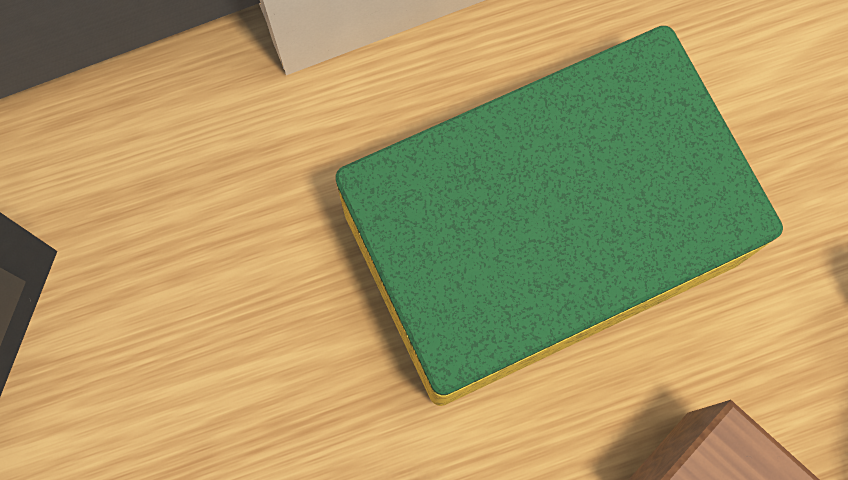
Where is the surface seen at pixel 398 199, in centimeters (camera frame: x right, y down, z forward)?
(-0.7, -1.1, 28.9)

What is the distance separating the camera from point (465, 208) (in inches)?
11.35

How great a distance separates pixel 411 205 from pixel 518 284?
35mm

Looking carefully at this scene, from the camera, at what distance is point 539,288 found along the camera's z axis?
0.283 meters

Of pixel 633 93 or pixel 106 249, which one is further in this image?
pixel 106 249

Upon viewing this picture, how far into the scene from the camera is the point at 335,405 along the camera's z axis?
31.6 centimetres

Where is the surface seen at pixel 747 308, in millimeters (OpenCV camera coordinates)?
(97, 21, 324)

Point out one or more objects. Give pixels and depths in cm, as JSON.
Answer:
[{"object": "sponge", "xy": [554, 212], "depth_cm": 28.8}]

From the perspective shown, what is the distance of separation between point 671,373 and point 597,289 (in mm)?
52

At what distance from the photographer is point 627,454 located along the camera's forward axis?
31.4 centimetres

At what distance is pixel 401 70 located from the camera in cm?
34.1

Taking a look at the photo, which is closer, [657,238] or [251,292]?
[657,238]

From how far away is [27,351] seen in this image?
0.319 metres

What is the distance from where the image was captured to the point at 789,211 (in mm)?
331

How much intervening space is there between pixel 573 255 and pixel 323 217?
0.274ft

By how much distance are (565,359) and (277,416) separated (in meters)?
0.086

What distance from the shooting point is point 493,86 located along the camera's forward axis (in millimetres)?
340

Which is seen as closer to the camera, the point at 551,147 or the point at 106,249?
the point at 551,147
